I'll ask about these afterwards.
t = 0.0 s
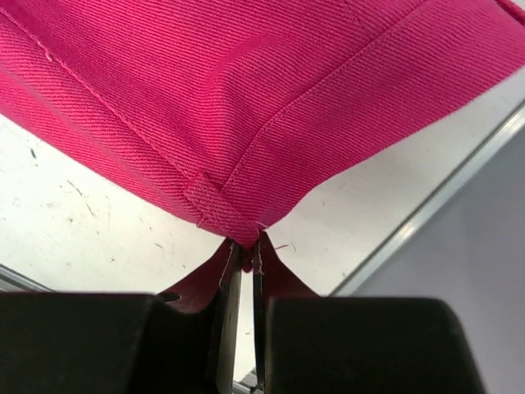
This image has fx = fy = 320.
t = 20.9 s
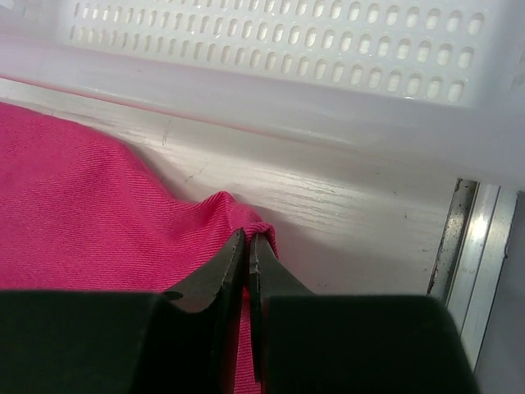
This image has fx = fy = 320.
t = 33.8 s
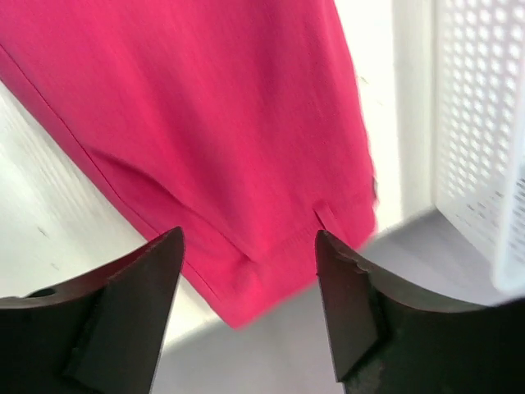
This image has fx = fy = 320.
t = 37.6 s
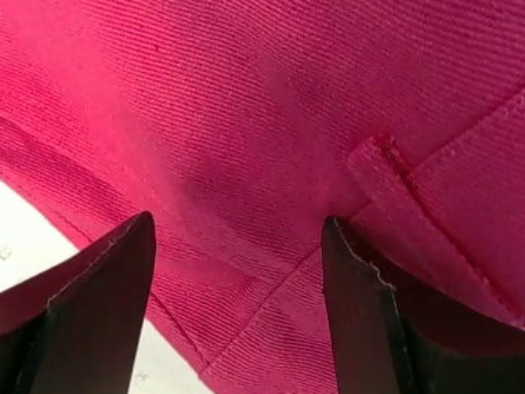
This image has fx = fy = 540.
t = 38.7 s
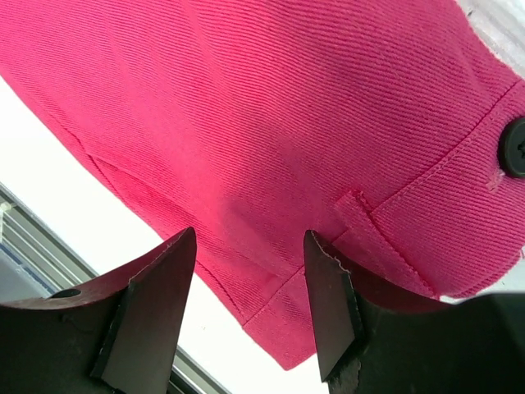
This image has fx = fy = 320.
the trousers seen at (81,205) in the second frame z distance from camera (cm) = 21.6
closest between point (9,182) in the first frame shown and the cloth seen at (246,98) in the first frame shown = cloth seen at (246,98) in the first frame shown
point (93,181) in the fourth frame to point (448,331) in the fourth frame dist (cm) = 13.8
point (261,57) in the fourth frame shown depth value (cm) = 12.2
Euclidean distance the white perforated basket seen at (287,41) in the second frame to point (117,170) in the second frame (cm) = 13.0
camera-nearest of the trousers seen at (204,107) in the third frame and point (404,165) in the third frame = trousers seen at (204,107) in the third frame
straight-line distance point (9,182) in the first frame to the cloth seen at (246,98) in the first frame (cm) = 26.0
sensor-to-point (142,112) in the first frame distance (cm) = 13.0
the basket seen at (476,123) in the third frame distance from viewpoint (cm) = 25.1
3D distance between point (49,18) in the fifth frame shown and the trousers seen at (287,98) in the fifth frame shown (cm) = 15.6
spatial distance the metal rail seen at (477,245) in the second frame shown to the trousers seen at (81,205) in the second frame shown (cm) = 23.6
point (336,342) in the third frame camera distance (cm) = 11.2
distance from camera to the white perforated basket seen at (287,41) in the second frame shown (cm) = 17.7
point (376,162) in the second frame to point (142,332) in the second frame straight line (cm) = 15.3
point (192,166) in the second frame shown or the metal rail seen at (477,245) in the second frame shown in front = metal rail seen at (477,245) in the second frame shown
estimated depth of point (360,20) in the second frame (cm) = 16.5
